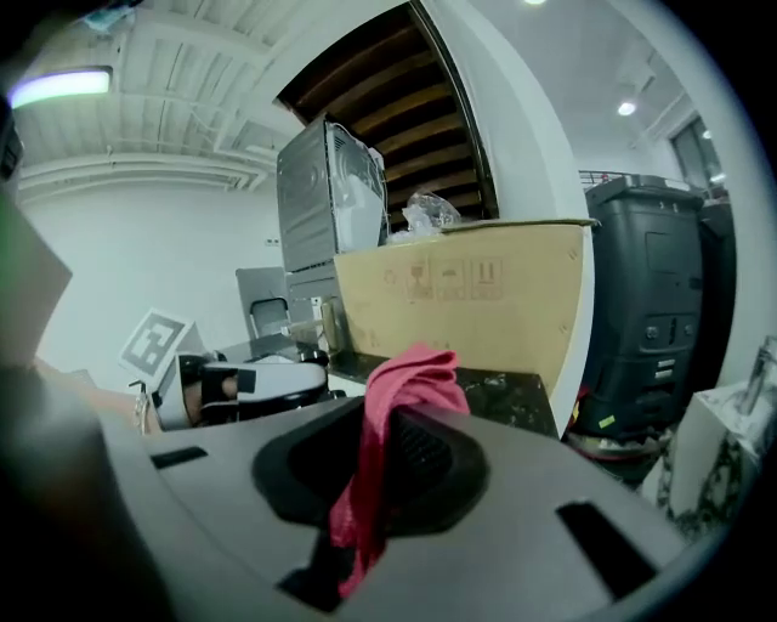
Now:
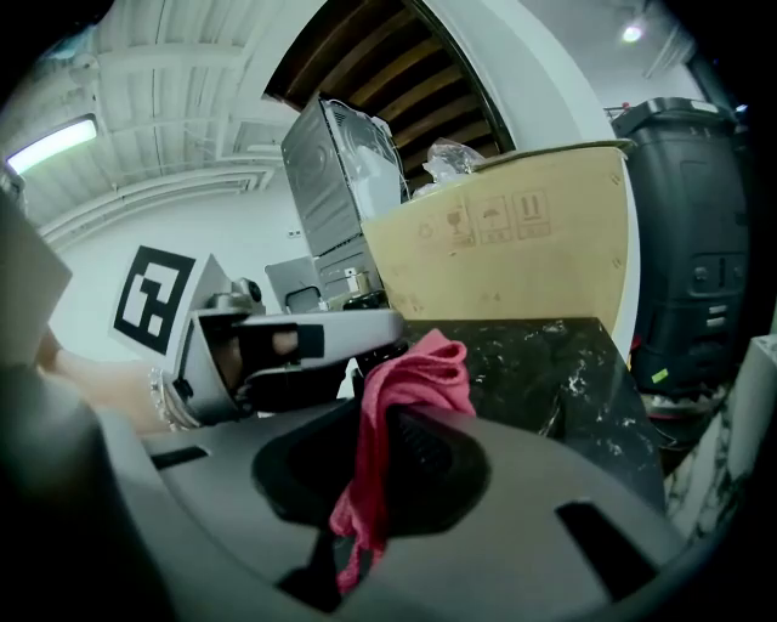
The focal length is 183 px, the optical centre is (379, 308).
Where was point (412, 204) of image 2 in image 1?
[382, 250]
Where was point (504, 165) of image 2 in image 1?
[469, 232]
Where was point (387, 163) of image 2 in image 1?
[374, 196]
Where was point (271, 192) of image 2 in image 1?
[258, 195]
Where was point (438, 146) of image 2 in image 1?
[420, 196]
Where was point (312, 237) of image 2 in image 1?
[288, 252]
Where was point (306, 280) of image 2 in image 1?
[276, 290]
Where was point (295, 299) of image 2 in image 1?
[261, 308]
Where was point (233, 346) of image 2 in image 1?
[197, 387]
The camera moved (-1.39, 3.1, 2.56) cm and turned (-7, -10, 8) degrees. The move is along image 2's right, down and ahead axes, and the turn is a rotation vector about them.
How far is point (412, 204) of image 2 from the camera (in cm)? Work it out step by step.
Same point in image 1: (382, 250)
Lens distortion: too large to triangulate
Depth by eye ≈ 31.5 cm
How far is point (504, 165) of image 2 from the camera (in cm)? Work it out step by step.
Same point in image 1: (469, 232)
Lens distortion: too large to triangulate
Depth by eye ≈ 19.1 cm
